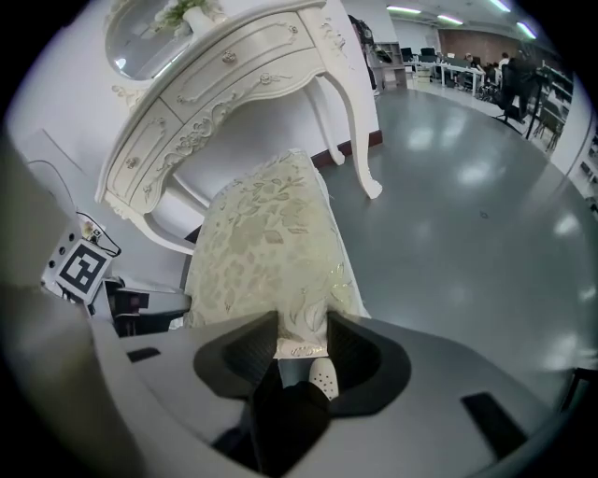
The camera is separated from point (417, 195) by 53.0 centimetres.
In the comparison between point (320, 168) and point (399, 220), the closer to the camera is point (399, 220).
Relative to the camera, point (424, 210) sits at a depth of 48.9 centimetres.
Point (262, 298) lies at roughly 12.4 centimetres from the camera.
